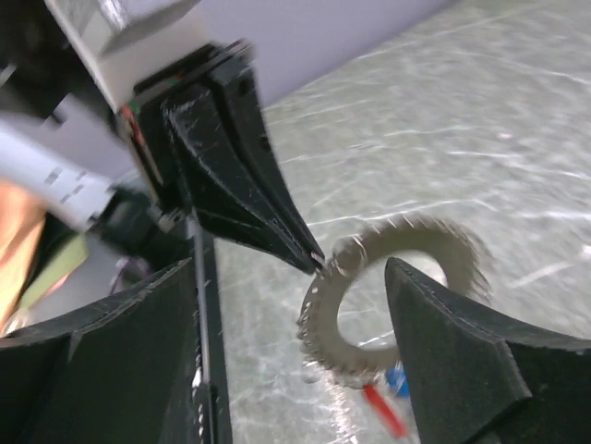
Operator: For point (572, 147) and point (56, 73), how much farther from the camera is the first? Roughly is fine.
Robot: 21 cm.
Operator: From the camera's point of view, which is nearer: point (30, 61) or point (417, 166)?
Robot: Point (30, 61).
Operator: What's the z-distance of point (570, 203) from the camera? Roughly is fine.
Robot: 38 cm.
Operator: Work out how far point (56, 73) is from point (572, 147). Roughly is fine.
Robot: 50 cm.
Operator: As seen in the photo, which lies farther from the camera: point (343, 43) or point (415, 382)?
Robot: Point (343, 43).
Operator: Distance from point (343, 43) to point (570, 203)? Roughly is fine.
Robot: 50 cm.
